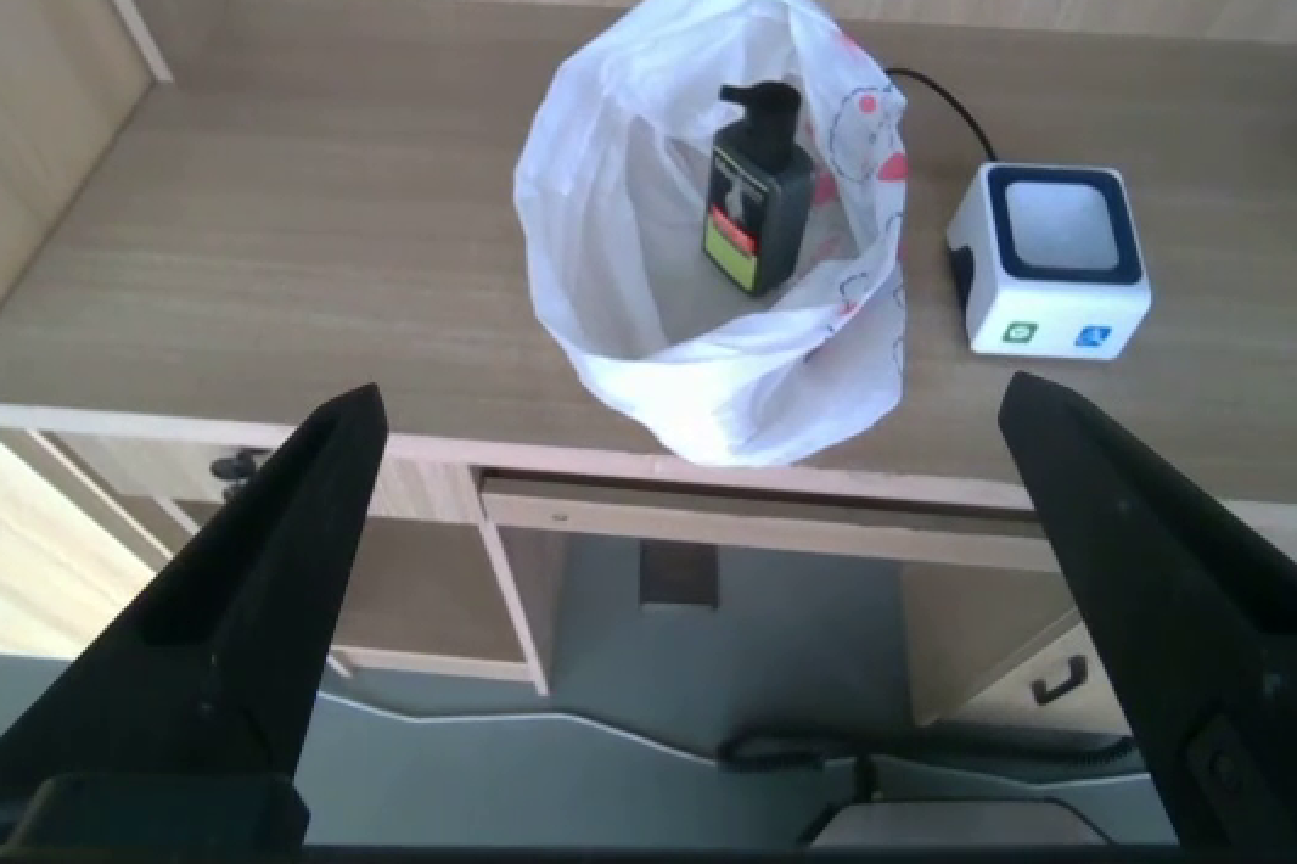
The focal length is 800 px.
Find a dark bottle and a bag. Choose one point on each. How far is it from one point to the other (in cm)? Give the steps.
Dark bottle: at (765, 169), depth: about 46.0 cm
Bag: at (753, 378), depth: about 41.4 cm
Difference across the image: about 12.6 cm
Depth difference = 46.0 - 41.4 = 4.6 cm
Total distance = sqrt(difference across the image^2 + depth difference^2) = sqrt(12.6^2 + 4.6^2) = 13.4 cm
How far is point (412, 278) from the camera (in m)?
0.538
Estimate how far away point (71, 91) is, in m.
0.567
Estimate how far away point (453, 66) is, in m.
0.669
